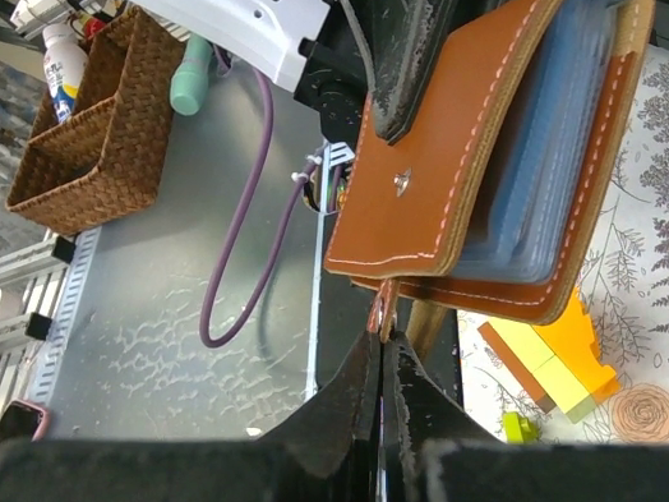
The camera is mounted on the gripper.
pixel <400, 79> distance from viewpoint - 0.159 metres
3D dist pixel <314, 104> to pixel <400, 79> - 0.291 metres
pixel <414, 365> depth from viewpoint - 0.111 metres
